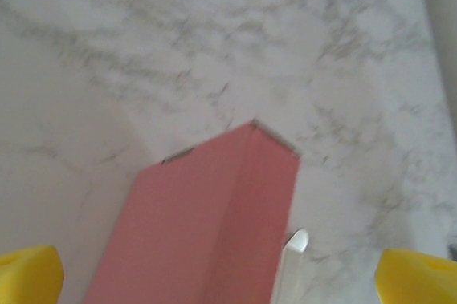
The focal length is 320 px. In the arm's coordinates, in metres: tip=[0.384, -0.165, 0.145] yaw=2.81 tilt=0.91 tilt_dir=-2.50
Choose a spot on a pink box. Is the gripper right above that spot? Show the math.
Pink box: at (180, 289)
Where the gripper would land: (182, 257)
Offset right in the image ≈ 0.000 m
Offset up in the image ≈ -0.012 m
Image right, in the arm's axes = (cos(yaw), sin(yaw)) = (cos(2.81), sin(2.81)) = (-0.946, 0.326)
Image up, in the arm's axes = (-sin(yaw), cos(yaw)) = (-0.326, -0.946)
Move = offset right × image right + offset up × image up = 0.000 × (-0.946, 0.326) + (-0.012) × (-0.326, -0.946) = (0.004, 0.011) m
New position = tip + move = (0.384, -0.165) + (0.004, 0.011) = (0.388, -0.154) m
Length of the move = √(0.004² + 0.011²) = 0.012 m
Lined up (within 0.02 m)? 0.012 < 0.02, so yes
